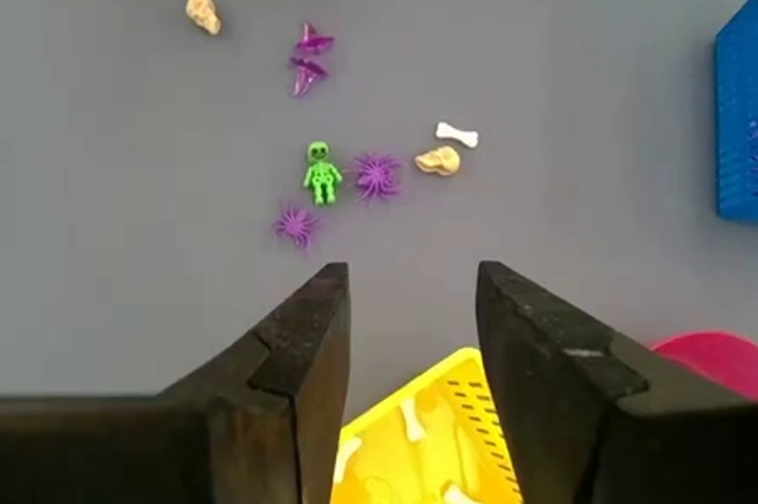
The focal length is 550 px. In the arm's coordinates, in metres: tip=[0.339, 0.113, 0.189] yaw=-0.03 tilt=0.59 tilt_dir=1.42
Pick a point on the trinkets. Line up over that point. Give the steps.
Trinkets: pixel (323, 175)
Where the gripper would land: (359, 314)
Offset right in the picture ≈ -0.020 m
Offset up in the picture ≈ 0.074 m
Picture right, in the arm's axes = (cos(yaw), sin(yaw)) = (cos(-0.03), sin(-0.03)) = (1.000, -0.030)
Picture up, in the arm's axes = (-sin(yaw), cos(yaw)) = (0.030, 1.000)
Move = offset right × picture right + offset up × picture up = -0.020 × (1.000, -0.030) + 0.074 × (0.030, 1.000) = (-0.018, 0.075) m
Target = tip + move = (0.339, 0.113) + (-0.018, 0.075) = (0.321, 0.188) m
Length of the move = √((-0.018)² + 0.075²) = 0.077 m
Lined up before moving (within 0.02 m)? 0.077 ≥ 0.02, so no
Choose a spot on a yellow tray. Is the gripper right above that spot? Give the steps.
Yellow tray: pixel (414, 414)
Where the gripper would land: (359, 314)
Offset right in the picture ≈ 0.030 m
Offset up in the picture ≈ -0.051 m
Picture right, in the arm's axes = (cos(yaw), sin(yaw)) = (cos(-0.03), sin(-0.03)) = (1.000, -0.030)
Picture up, in the arm's axes = (-sin(yaw), cos(yaw)) = (0.030, 1.000)
Move = offset right × picture right + offset up × picture up = 0.030 × (1.000, -0.030) + (-0.051) × (0.030, 1.000) = (0.028, -0.052) m
Target = tip + move = (0.339, 0.113) + (0.028, -0.052) = (0.367, 0.061) m
Length of the move = √(0.028² + (-0.052)²) = 0.059 m
Lined up (within 0.02 m)? 0.059 ≥ 0.02, so no
